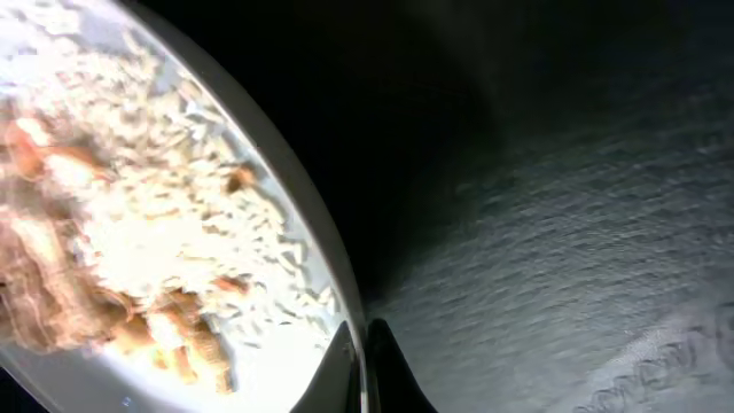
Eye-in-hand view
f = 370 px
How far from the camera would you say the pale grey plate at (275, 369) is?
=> 12.1 cm
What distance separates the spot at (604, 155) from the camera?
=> 7.0 cm
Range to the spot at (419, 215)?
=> 8.9 cm
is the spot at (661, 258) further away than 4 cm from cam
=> Yes
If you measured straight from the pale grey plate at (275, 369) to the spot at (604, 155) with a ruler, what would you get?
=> 11.0 cm
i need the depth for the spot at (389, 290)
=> 10.1 cm
